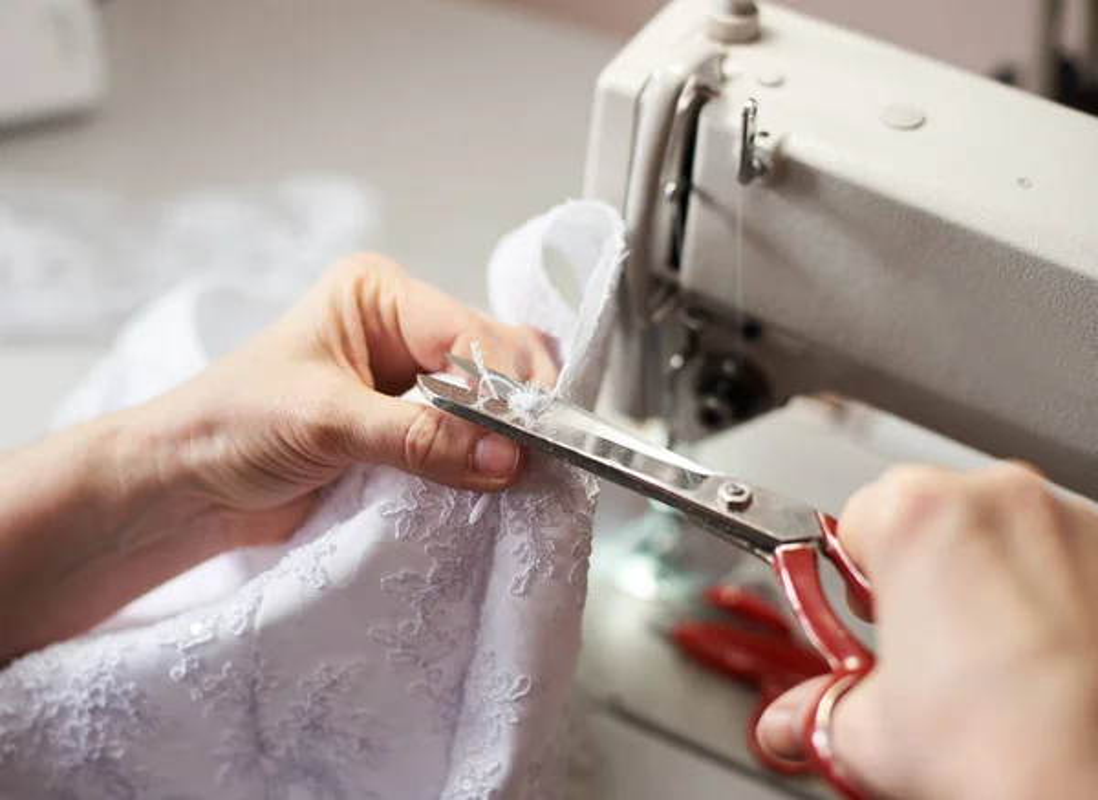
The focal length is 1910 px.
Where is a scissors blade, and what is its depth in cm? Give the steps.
Location: (621, 458)
Edges: (419, 378), (811, 535)
Apparent span = sqrt((811 - 419)**2 + (535 - 378)**2) = 422 px
Physical span ~ 12.5 cm
Depth = focal length * physical span / apparent span = 1910 * 12.5 / 422 = 56.6 cm
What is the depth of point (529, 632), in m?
0.590
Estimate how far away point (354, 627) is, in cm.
61.7
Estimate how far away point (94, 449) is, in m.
0.666
